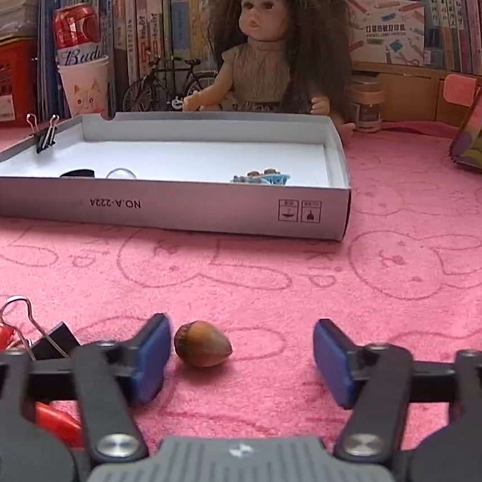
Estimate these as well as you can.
(1) Going to the brown nut at pixel column 202, row 346 after the black binder clip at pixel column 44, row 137, would the gripper head right or left?
Solution: Right.
(2) If a fog effect that thickens with distance were added to this image, which of the black binder clip or the brown nut at pixel column 202, row 346 would look more washed out?
Solution: The black binder clip.
(3) Moving sideways, through which edge could the black binder clip leave the frame after the shorter trip: left or right?
Solution: Left.
